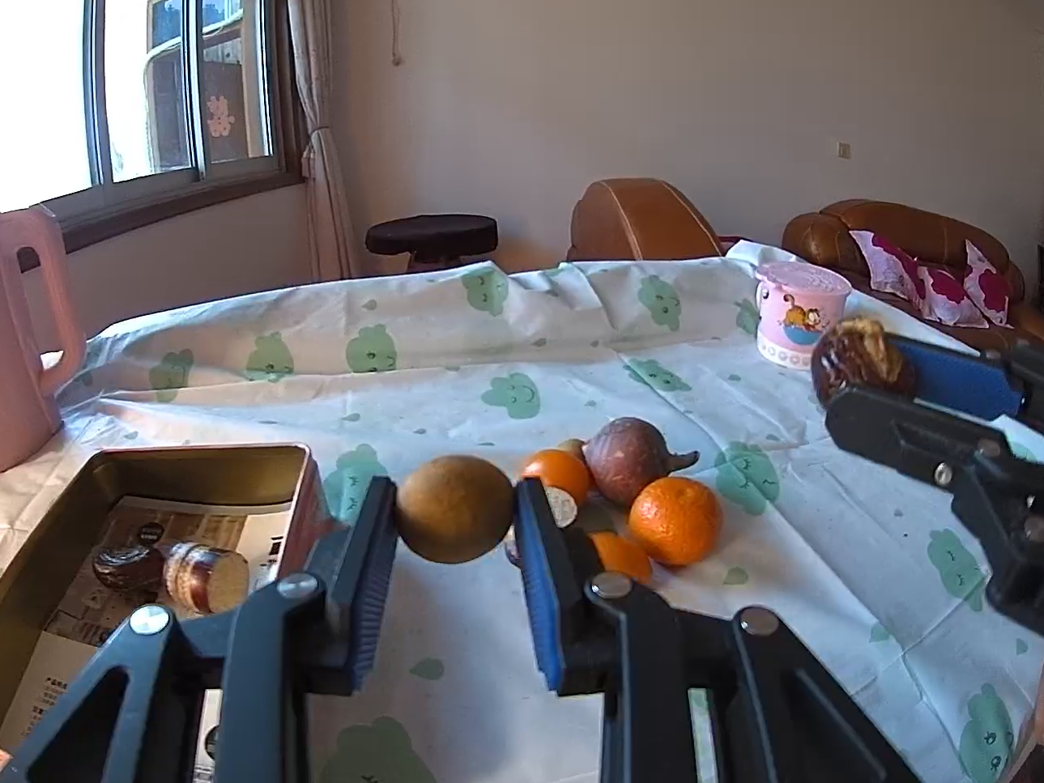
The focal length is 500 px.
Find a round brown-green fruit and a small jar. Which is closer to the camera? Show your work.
Round brown-green fruit: pixel (453, 507), depth ≈ 10.5 cm
Small jar: pixel (209, 573), depth ≈ 18.3 cm
Comparison: 10.5 < 18.3
Closer to the camera: round brown-green fruit
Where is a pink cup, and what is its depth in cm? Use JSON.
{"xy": [797, 312], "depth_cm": 37.3}
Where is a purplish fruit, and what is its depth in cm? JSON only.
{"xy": [626, 463], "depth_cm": 24.1}
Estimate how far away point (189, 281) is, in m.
1.509
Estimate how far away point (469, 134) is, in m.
2.339
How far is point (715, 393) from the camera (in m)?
0.366
